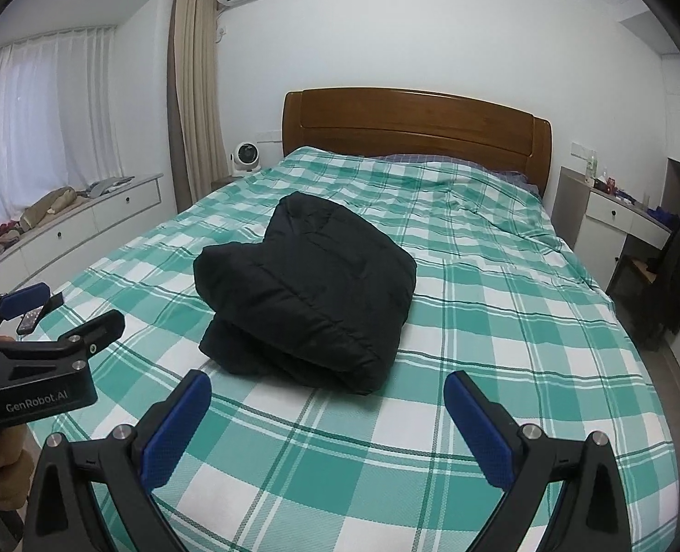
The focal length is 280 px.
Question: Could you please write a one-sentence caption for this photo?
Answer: A bundled black padded item lies on a green and white checked bedspread, with gripper jaws in the foreground.

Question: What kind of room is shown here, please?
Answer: A bedroom.

Question: Work out how far the wooden headboard at (x=417, y=129) is from the spot at pixel (x=248, y=180). Answer in m. Format: JSON
Answer: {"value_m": 1.17}

Question: Length of the straight line joining the small fan at (x=244, y=159) and the spot at pixel (x=458, y=174)? Answer in m. Format: JSON
Answer: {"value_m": 1.71}

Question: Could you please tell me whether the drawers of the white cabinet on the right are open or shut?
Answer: They look shut.

